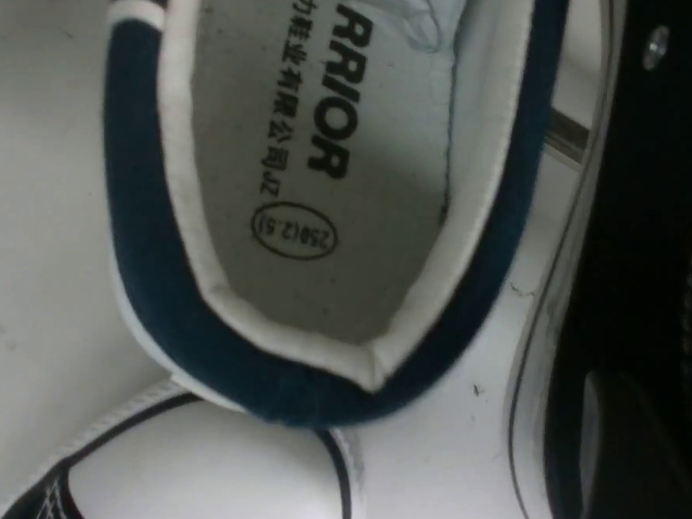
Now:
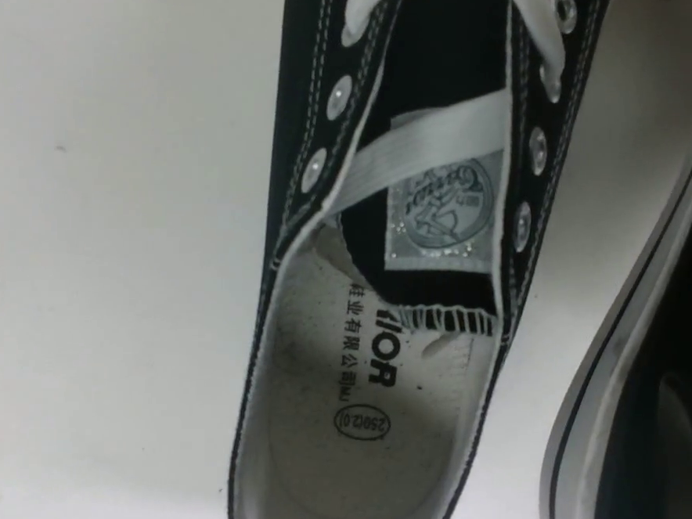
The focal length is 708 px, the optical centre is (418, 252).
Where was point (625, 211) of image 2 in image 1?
out of view
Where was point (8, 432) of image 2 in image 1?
out of view
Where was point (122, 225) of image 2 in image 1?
out of view
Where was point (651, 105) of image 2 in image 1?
out of view
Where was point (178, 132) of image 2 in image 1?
out of view
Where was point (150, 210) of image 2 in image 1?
out of view
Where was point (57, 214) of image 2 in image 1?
out of view
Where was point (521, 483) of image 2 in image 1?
out of view
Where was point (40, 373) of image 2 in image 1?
out of view
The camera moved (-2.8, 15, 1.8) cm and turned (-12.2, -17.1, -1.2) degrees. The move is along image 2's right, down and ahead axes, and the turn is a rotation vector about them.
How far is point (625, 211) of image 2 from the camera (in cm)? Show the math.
Same point in image 1: out of view, so can't triangulate
Depth by eye: about 22.5 cm
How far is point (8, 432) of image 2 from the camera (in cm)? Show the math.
Same point in image 1: out of view, so can't triangulate
Depth by eye: about 24.3 cm
